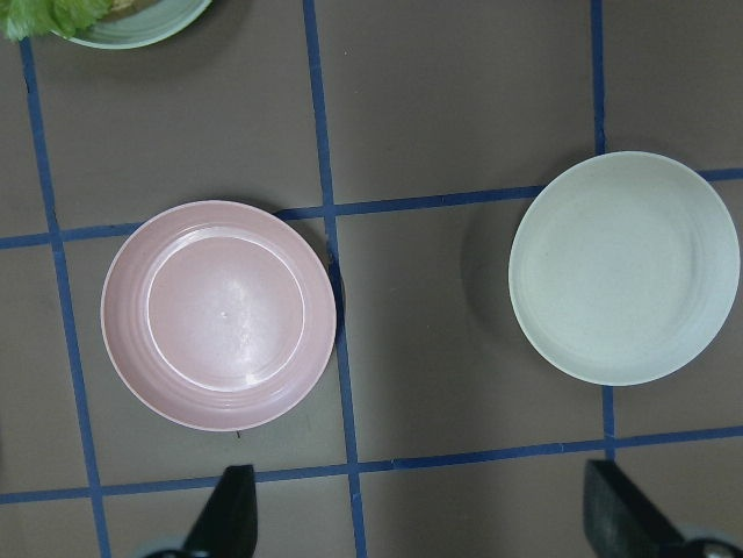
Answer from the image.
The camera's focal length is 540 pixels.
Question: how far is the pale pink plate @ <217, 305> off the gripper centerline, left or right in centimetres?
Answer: 15.5 cm left

